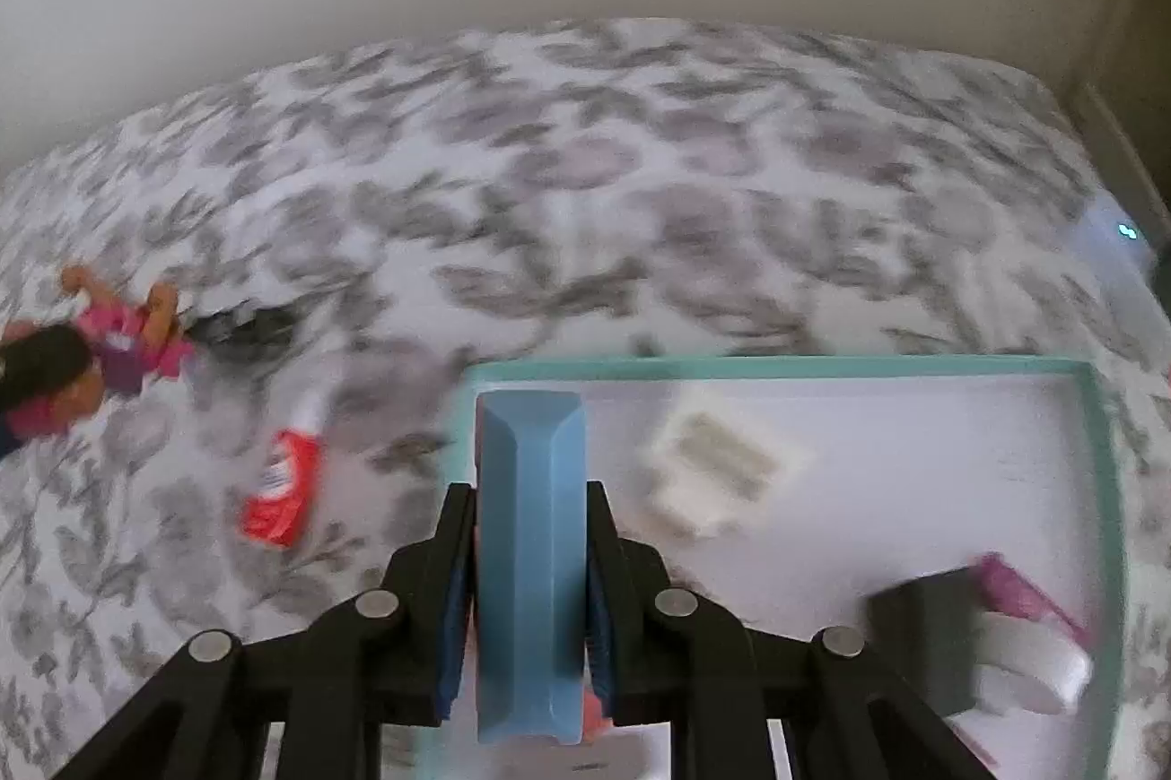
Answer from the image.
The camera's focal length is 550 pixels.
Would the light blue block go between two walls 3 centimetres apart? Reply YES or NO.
YES

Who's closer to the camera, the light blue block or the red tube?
light blue block

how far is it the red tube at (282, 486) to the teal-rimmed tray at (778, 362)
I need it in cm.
20.6

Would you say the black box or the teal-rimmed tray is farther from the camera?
teal-rimmed tray

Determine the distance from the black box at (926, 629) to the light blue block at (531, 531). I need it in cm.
13.7

